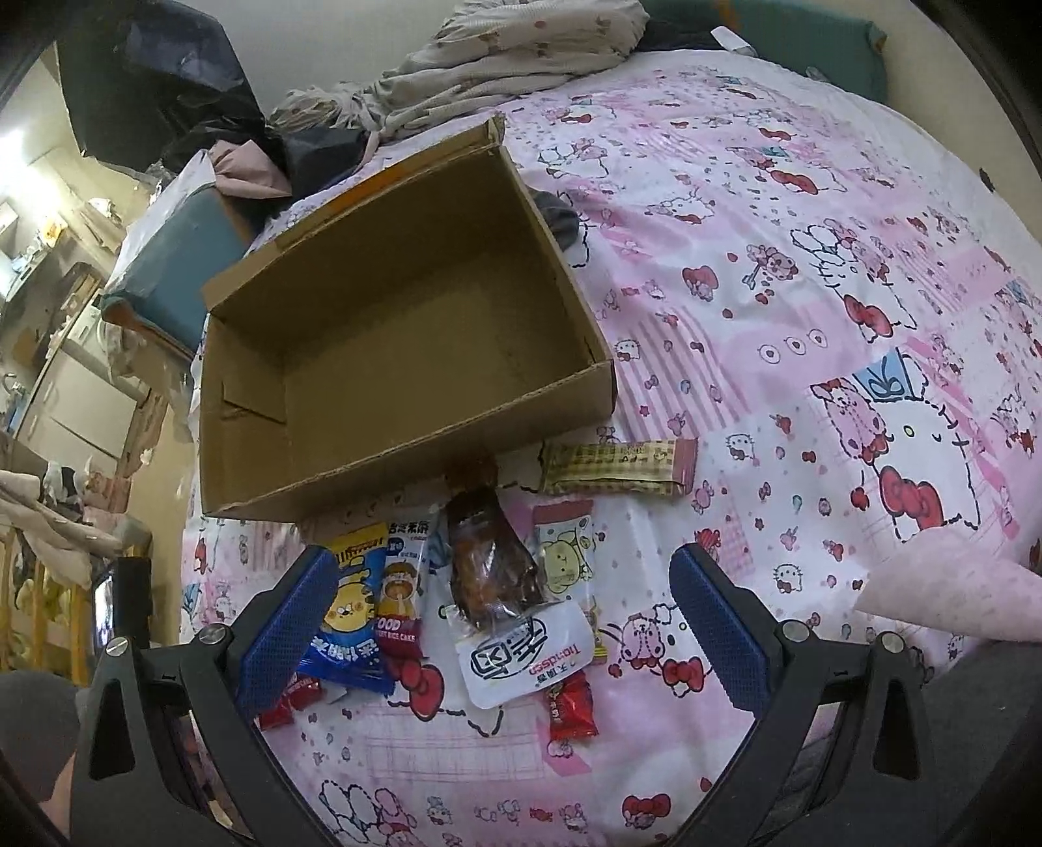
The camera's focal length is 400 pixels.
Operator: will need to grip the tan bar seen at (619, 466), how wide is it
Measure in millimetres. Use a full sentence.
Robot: The real-world width of the tan bar seen at (619, 466) is close to 29 mm.
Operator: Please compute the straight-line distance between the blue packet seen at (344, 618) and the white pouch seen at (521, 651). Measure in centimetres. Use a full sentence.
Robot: Between the blue packet seen at (344, 618) and the white pouch seen at (521, 651), the distance is 10.9 cm.
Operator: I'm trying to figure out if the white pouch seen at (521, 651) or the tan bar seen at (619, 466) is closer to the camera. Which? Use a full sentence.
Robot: Comparing the white pouch seen at (521, 651) and the tan bar seen at (619, 466), the smaller distance from the camera belongs to the white pouch.
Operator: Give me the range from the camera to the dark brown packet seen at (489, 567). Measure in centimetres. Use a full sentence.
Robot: The dark brown packet seen at (489, 567) appears at a camera distance of 20.6 cm.
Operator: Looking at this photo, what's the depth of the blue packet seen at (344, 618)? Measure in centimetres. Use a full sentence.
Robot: Seen from the camera, the blue packet seen at (344, 618) lies at a depth of 21.1 cm.
